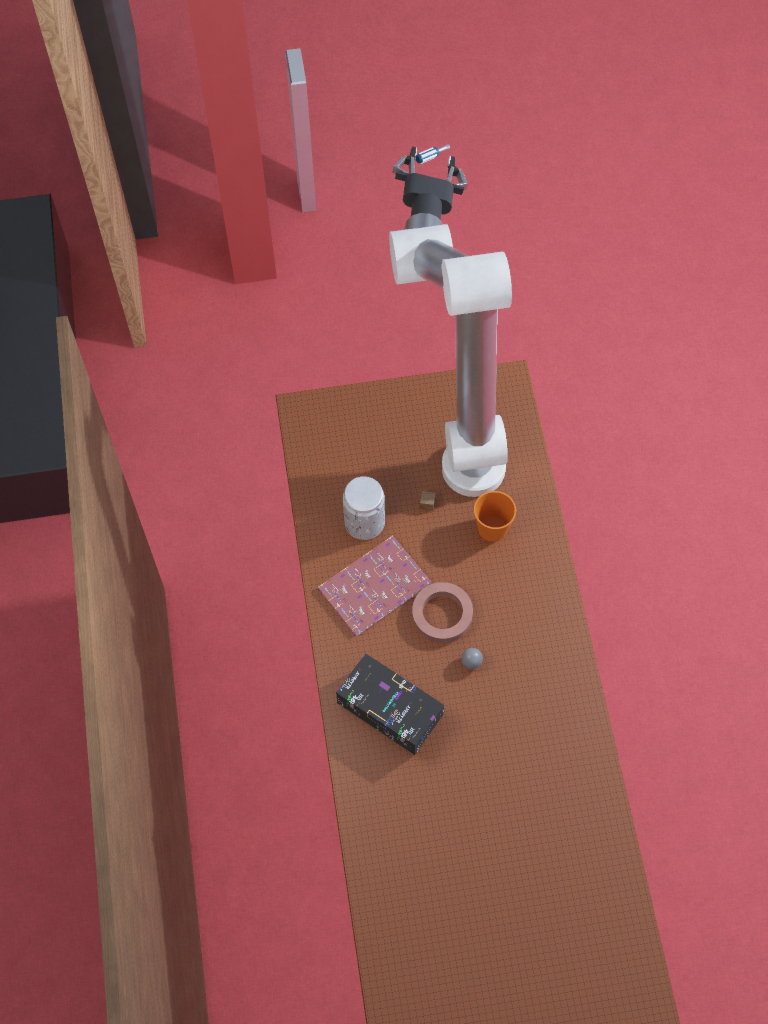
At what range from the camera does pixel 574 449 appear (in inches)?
158.66

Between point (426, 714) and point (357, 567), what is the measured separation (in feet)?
1.110

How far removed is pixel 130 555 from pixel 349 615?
59.7cm

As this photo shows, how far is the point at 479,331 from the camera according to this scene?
2.606m

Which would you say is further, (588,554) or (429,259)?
(588,554)

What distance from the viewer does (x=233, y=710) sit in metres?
3.719

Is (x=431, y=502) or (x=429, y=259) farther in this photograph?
(x=431, y=502)

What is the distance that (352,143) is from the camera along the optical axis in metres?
4.485

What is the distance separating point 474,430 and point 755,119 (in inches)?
87.10

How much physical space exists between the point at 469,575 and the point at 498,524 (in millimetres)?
121

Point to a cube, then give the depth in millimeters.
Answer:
(427,500), 2918 millimeters

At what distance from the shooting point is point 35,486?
3.795m

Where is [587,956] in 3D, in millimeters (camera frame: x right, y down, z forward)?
(348, 760, 2568)

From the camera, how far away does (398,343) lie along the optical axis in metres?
4.179

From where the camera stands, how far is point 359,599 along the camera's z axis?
284.6 cm

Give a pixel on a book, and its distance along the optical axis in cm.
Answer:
[374,585], 285.8 cm

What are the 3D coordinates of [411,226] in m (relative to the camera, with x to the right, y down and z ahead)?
(0.050, -0.519, 2.729)

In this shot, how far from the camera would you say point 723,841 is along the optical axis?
3.568 metres

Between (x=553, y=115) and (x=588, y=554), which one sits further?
(x=553, y=115)
